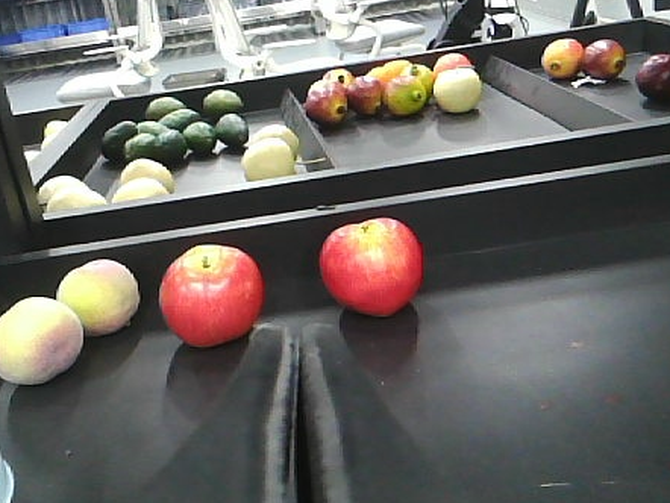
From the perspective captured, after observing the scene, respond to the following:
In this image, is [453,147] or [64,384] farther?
[453,147]

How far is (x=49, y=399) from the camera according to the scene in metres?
0.674

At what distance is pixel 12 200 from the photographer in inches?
32.32

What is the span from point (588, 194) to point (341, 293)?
1.005 ft

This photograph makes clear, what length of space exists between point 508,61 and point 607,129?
689 mm

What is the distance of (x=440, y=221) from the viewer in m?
0.824

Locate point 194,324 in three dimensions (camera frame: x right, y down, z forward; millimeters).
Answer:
(-128, 67, 684)

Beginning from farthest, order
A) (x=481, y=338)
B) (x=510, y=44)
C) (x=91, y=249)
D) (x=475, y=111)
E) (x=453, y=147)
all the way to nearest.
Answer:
(x=510, y=44) → (x=475, y=111) → (x=453, y=147) → (x=91, y=249) → (x=481, y=338)

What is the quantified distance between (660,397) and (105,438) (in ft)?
1.394

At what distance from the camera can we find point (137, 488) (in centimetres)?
55.7

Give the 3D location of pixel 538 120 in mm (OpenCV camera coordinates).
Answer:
(339, -220, 1262)

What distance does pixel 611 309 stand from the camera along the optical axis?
0.695m

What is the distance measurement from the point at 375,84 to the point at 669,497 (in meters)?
1.032

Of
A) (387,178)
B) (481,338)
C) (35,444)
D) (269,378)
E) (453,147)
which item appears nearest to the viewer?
(269,378)

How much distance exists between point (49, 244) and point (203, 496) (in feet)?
2.928

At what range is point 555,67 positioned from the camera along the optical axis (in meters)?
1.455

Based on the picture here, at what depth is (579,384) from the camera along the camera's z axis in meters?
0.600

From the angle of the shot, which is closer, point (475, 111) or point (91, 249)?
point (91, 249)

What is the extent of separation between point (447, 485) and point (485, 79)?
5.105ft

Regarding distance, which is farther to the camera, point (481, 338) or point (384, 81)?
point (384, 81)

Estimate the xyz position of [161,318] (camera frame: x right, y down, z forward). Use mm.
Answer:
(-183, 71, 789)

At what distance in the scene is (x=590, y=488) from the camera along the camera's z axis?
50.0 centimetres

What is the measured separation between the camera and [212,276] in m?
0.688
